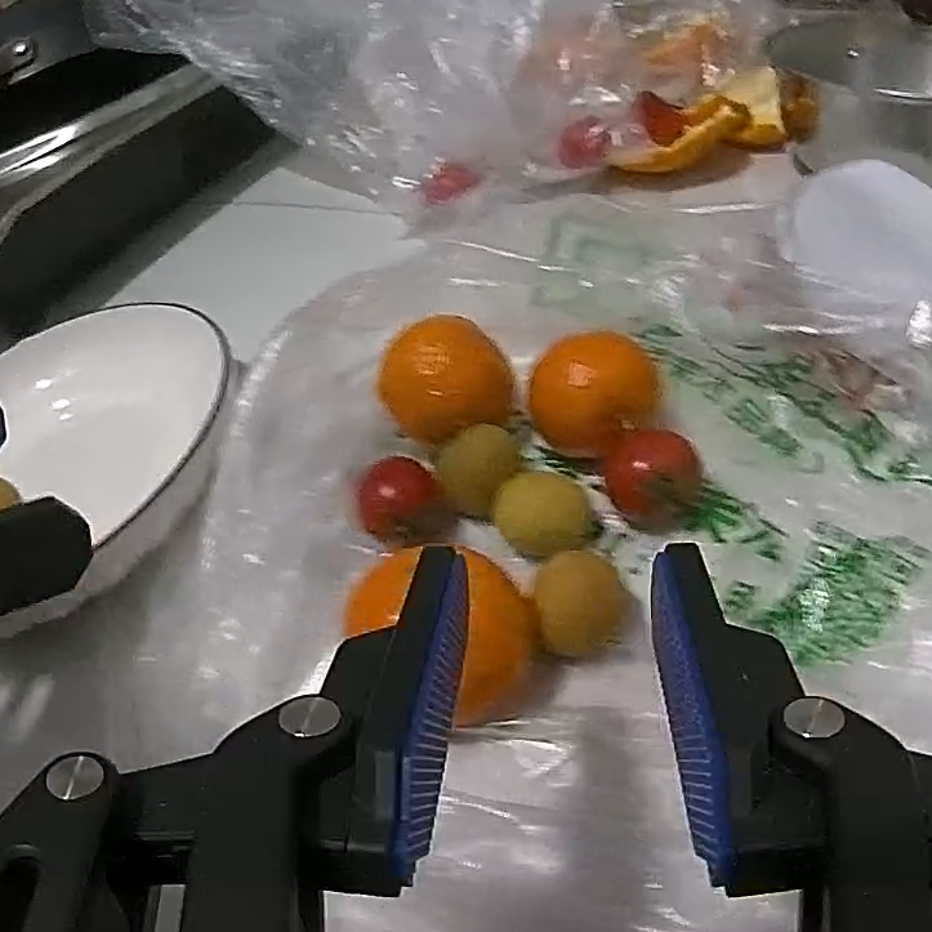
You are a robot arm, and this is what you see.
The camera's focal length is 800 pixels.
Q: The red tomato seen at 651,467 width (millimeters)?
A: 26 millimeters wide.
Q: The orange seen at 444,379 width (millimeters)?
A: 41 millimeters wide.
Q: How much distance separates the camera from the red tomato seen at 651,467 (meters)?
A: The red tomato seen at 651,467 sits about 0.21 meters away.
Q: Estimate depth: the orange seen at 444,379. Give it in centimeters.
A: The orange seen at 444,379 sits about 23 centimeters away.
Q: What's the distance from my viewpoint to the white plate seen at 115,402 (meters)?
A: The camera is 0.30 meters from the white plate seen at 115,402.
